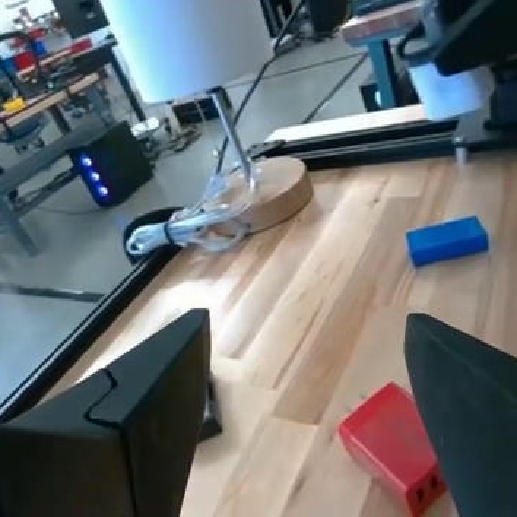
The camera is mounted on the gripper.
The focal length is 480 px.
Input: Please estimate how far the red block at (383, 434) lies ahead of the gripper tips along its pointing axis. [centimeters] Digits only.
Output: 11.5
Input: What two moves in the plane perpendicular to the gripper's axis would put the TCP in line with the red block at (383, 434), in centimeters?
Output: 5.3 right, 12.4 down
